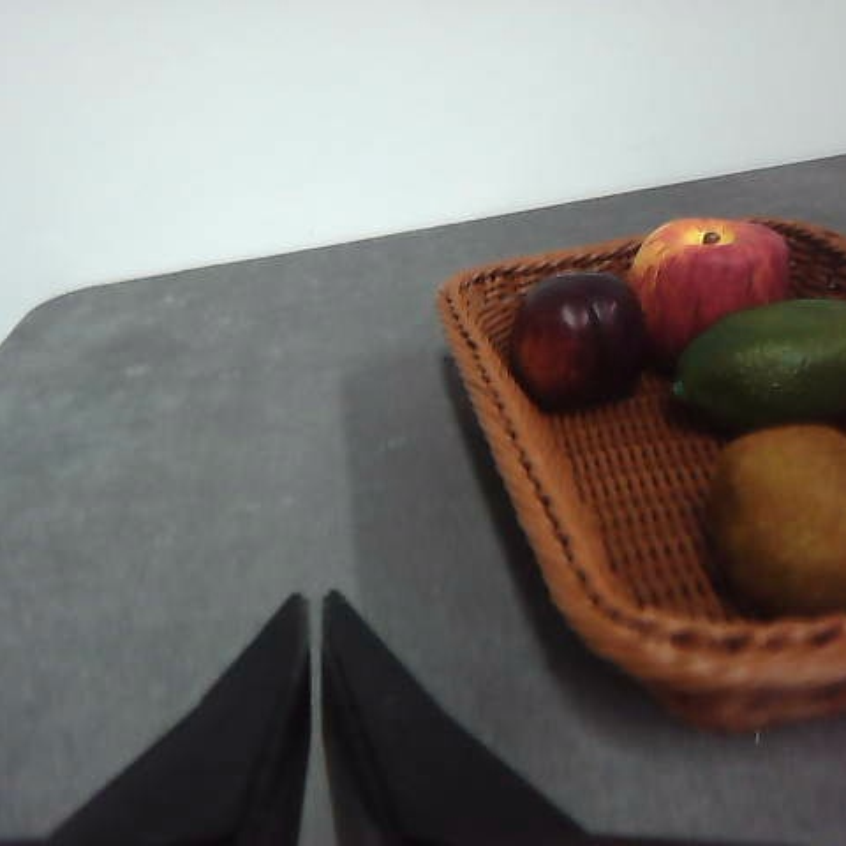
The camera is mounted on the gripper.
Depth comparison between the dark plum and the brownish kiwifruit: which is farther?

dark plum

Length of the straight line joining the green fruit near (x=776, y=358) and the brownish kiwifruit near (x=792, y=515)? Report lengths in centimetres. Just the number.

9.8

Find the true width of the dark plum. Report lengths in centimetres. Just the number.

6.1

